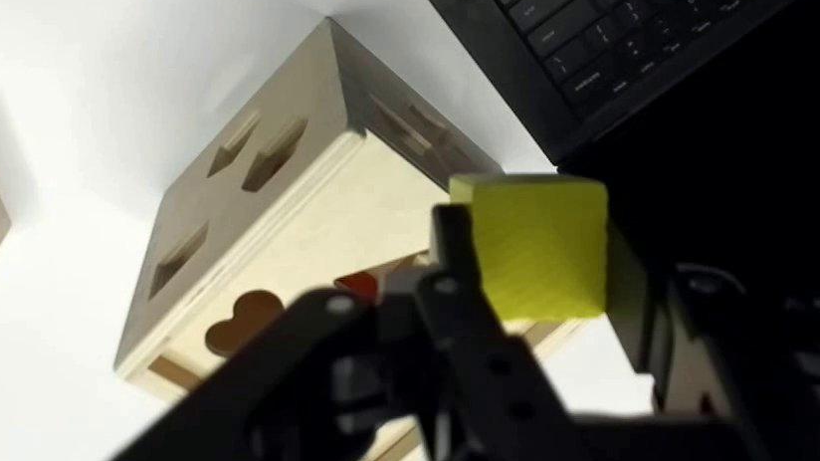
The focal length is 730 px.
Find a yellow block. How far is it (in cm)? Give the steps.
Pixel: (538, 215)
Opposite edges: (528, 175), (528, 319)
Apparent span = 319 - 175 = 144 px
Real span ~ 3.2 cm
Depth = focal length * real span / apparent span = 730 * 3.2 / 144 = 16.2 cm
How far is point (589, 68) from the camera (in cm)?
41.0
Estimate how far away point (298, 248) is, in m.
0.288
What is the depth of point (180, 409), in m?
0.096
